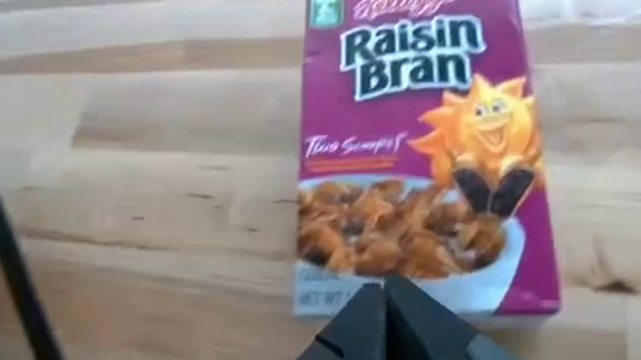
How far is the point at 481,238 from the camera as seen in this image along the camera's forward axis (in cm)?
12.7

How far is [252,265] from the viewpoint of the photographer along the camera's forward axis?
7.55 inches

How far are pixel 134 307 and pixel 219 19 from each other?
0.144 meters

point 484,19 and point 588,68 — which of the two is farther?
point 588,68

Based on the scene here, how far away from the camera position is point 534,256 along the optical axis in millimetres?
122

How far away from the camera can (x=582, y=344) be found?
5.94 inches

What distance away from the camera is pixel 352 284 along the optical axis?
0.427 ft

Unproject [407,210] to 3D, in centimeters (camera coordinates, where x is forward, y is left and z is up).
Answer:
(13.4, -2.5, -0.9)

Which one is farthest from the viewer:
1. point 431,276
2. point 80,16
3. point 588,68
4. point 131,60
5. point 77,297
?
point 80,16

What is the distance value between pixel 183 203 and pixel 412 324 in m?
0.155

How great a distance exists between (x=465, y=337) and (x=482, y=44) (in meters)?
0.105

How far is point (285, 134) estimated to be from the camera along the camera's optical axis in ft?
0.691

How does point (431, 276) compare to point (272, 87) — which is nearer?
point (431, 276)

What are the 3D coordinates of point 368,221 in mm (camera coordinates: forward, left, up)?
(136, -14, -12)

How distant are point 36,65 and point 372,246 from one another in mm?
233

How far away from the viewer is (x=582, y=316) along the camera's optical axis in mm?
154

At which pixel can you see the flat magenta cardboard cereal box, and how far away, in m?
(424, 140), 0.140 m

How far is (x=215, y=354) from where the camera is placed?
7.13 inches
